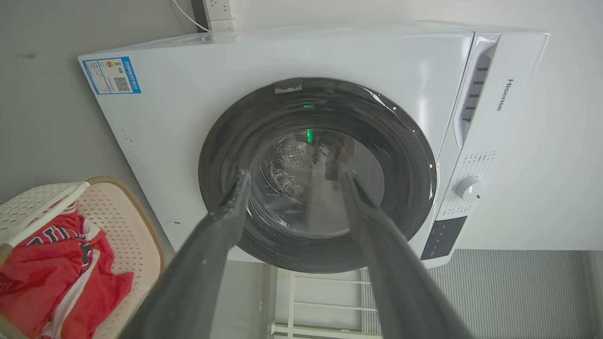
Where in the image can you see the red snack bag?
I don't see the red snack bag anywhere in the frame.
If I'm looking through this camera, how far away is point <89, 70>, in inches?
17.8 inches.
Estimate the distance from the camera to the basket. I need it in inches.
18.4 inches.
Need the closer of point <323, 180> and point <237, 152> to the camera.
Point <237, 152>.
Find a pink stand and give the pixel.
I don't see the pink stand anywhere in the frame.
